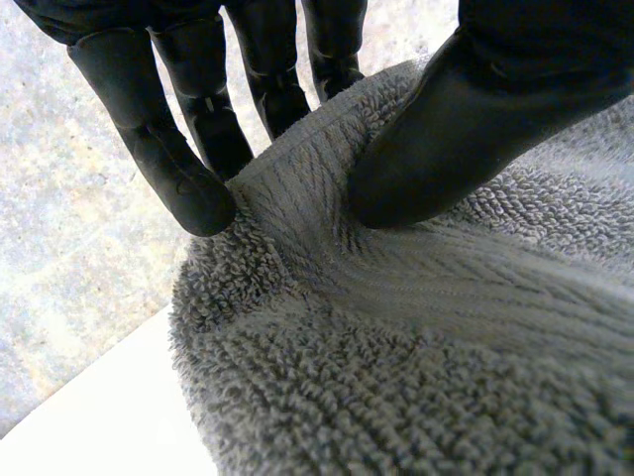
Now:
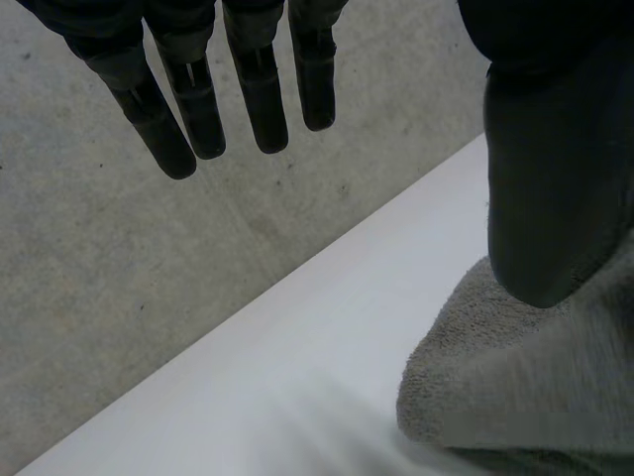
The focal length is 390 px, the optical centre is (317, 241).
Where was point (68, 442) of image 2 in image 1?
[116, 352]
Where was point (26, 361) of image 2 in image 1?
[53, 255]
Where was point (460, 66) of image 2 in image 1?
out of view
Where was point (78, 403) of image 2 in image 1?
[122, 308]
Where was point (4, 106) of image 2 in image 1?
out of view
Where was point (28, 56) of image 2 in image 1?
out of view
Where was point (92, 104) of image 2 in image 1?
out of view
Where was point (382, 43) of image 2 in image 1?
out of view
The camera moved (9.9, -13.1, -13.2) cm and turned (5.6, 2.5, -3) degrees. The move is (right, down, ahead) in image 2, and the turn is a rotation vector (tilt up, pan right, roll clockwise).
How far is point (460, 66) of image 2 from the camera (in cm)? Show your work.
Same point in image 1: out of view, so can't triangulate
Estimated depth ≈ 89.4 cm
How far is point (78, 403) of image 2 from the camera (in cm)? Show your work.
Same point in image 1: (122, 308)
Lens distortion: small
Corrected for the turn = (122, 308) rotated by (-5.6, -2.5, 3) degrees = (91, 339)
Disparity in y = 339 - 403 = -64 px
Pixels from centre = 339 - 241 = 98 px
Depth = (focal length * move down - pixels from centre * move ahead) / disparity = (390 * (-13.1) - 98 * (-13.2)) / (-64) = (-5109 - (-1293.6)) / (-64) = -3815.4 / (-64) = 59.6 cm
